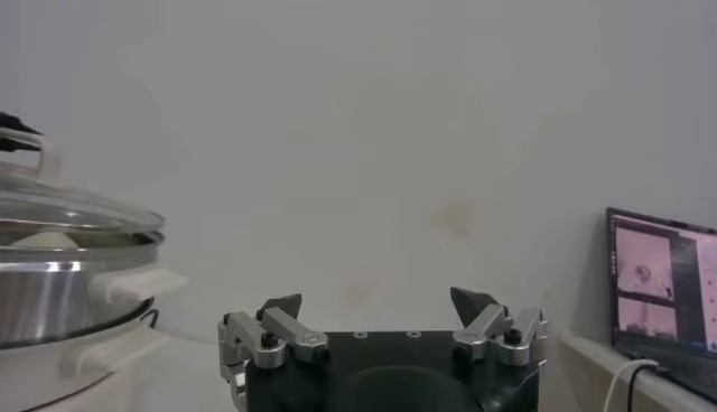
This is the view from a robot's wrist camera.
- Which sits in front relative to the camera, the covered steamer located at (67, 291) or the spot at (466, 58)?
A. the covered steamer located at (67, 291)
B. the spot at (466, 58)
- A.
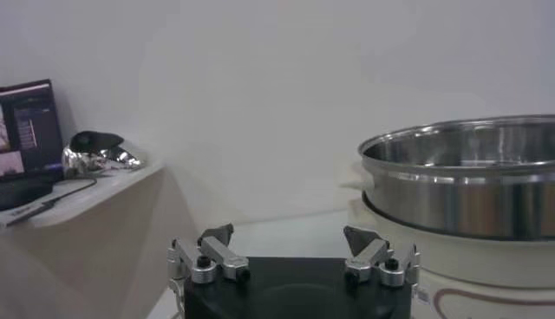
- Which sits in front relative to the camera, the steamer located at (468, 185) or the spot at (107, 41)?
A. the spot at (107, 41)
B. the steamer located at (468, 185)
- B.
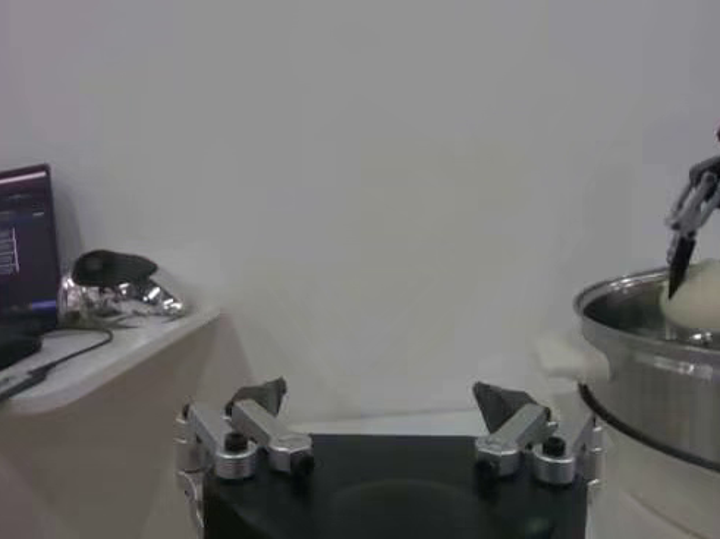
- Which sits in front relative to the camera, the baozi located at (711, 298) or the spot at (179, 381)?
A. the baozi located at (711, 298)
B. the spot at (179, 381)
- A.
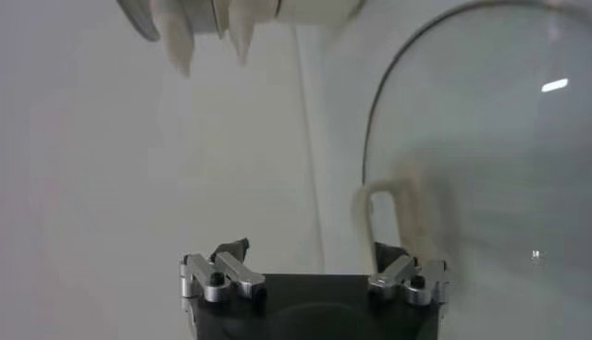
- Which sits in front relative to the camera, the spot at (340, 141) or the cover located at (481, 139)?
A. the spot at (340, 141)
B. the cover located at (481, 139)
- B.
